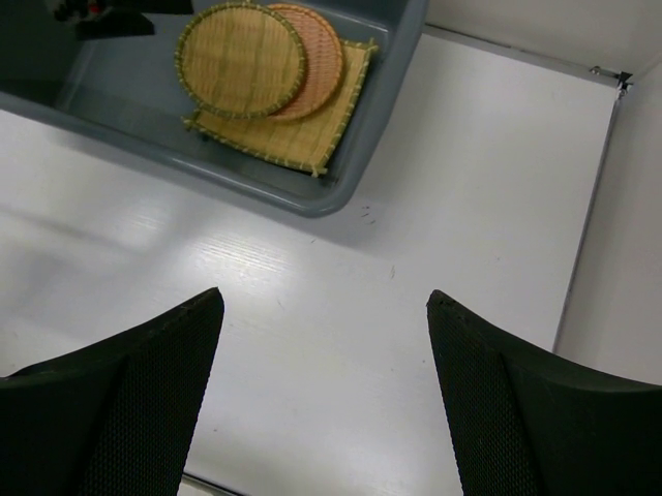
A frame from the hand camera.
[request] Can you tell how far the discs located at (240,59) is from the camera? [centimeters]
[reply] 57.3 cm
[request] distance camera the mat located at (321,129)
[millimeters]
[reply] 571 mm
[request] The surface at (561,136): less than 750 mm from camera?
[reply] yes
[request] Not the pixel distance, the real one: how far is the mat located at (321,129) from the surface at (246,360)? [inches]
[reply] 13.1 in
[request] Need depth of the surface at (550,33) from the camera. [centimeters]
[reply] 57.1 cm
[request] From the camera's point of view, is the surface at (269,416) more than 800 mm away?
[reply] no
